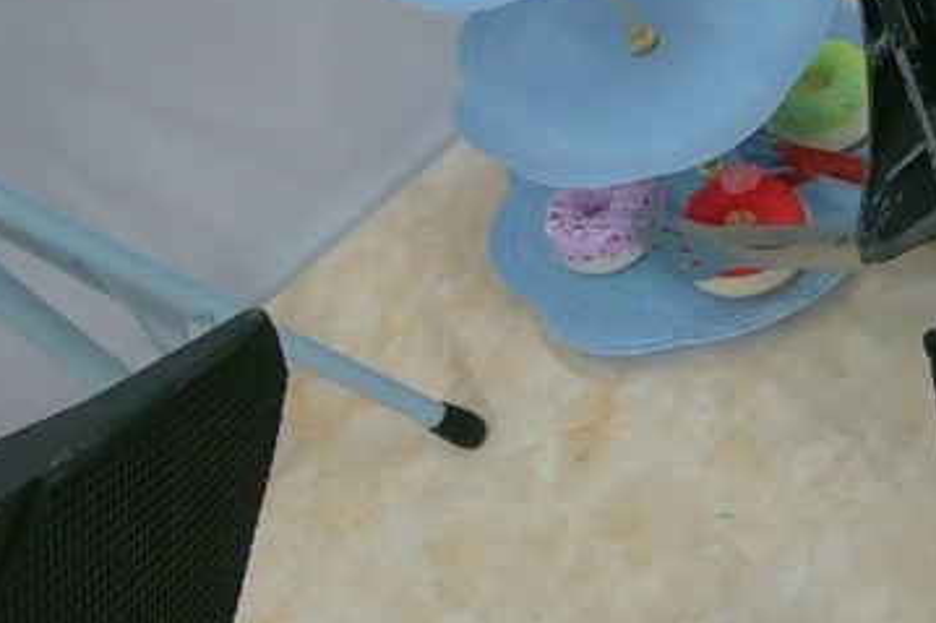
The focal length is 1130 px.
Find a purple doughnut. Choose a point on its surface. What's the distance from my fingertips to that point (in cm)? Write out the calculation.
Where the fingertips would meet: pixel (607, 337), depth ≈ 14.9 cm
Purple doughnut: pixel (593, 230), depth ≈ 59.4 cm
Ahead = object depth - fingertip depth = 59.4 - 14.9 = 44.5 cm
Right of the fingertips ≈ -0.8 cm
Down from the fingertips ≈ 0.2 cm
Distance = √(ahead² + right² + down²) = √(44.5² + (-0.8)² + 0.2²) = 44.5 cm
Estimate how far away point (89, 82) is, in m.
0.649
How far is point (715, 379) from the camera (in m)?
0.549
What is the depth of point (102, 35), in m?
0.641
